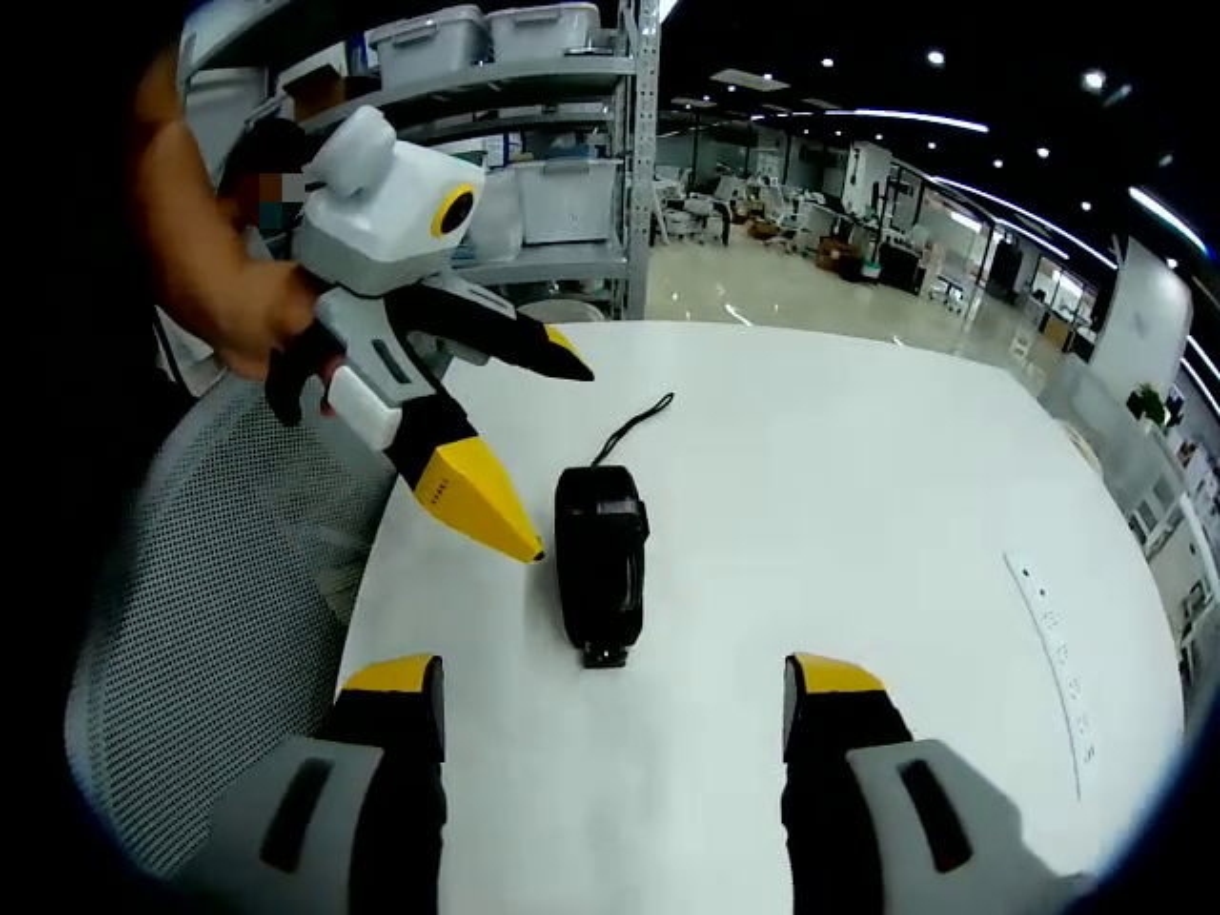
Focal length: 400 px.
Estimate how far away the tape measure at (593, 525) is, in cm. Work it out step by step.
True size ≈ 4.7 cm
Endpoints: (555, 520), (649, 533)
Size in pixels = √((649 - 555)² + (533 - 520)²) = 95 px
Distance from the camera = focal length × true size / size in pixels = 400 × 4.7 / 95 = 19.8 cm
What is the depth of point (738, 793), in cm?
15.7
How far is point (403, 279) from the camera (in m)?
0.149
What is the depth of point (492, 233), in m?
0.844
